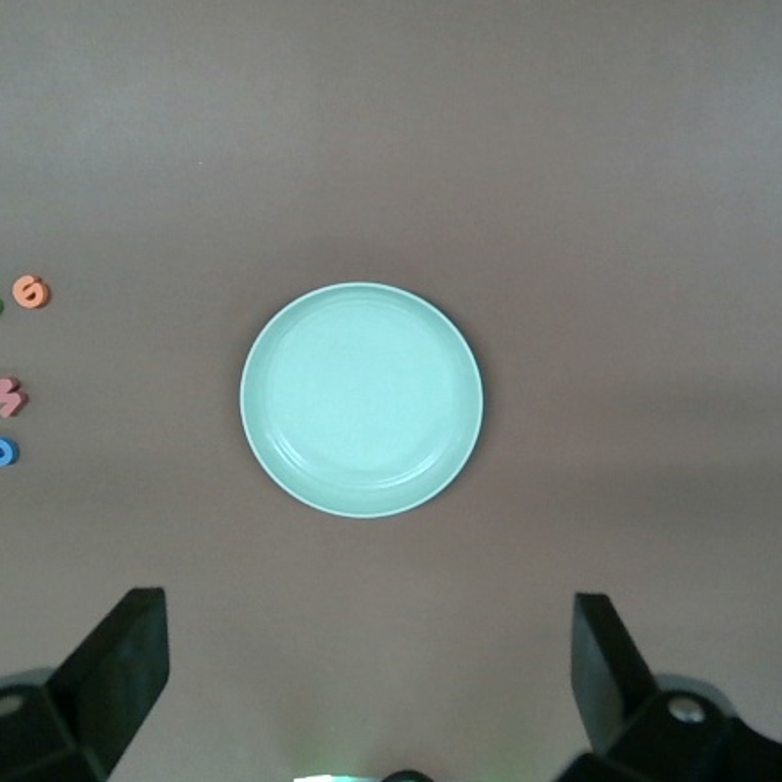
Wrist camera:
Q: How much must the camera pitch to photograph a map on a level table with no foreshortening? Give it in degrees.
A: 15
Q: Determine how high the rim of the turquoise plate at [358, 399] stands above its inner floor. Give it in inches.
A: 0.6
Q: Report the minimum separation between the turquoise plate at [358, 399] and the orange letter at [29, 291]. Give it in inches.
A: 7.0
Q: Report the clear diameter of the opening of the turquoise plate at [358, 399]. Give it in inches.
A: 7.4
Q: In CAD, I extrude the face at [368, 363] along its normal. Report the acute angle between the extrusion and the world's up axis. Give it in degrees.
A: 2
